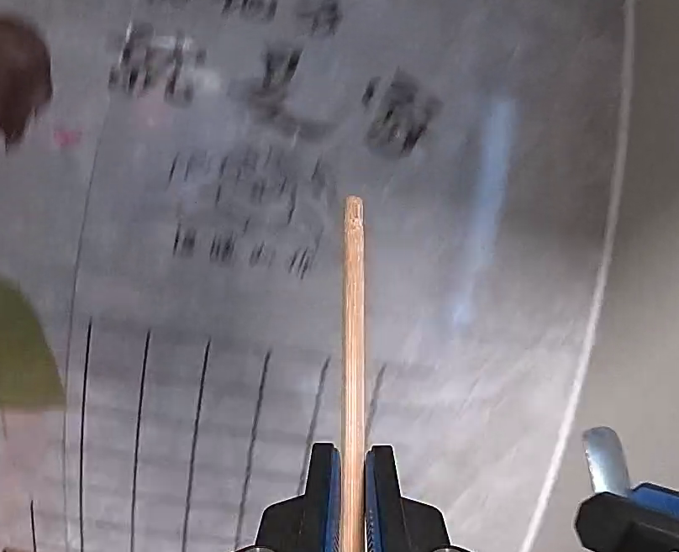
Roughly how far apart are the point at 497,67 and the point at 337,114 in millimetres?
135

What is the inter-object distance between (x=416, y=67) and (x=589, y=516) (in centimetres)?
31.1

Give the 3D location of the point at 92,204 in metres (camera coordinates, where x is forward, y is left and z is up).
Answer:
(0.306, 0.159, 0.049)

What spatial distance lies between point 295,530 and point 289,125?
289 mm

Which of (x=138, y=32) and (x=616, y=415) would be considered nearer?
(x=138, y=32)

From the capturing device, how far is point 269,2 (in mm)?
319

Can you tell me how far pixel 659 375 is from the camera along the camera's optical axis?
1.061 ft

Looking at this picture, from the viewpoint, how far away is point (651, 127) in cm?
36.7

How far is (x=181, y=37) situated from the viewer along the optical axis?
308 millimetres

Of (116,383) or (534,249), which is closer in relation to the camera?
(116,383)

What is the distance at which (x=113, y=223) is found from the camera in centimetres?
31.0

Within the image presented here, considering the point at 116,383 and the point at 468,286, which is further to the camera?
the point at 468,286

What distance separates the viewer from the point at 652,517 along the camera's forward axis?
11.7 centimetres

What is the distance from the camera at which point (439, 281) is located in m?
0.368

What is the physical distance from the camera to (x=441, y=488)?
0.387 metres

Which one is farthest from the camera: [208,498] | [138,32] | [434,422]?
[434,422]

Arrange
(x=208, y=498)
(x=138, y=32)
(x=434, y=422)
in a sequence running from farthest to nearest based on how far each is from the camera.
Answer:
1. (x=434, y=422)
2. (x=208, y=498)
3. (x=138, y=32)

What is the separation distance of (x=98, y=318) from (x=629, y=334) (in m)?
0.392

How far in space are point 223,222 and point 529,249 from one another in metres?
0.230

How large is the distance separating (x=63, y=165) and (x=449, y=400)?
1.059ft

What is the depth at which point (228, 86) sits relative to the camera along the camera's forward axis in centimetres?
31.9

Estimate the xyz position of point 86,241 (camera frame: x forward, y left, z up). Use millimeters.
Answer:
(307, 164, 25)

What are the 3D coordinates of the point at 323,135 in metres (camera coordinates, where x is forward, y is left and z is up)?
(0.338, 0.010, 0.094)
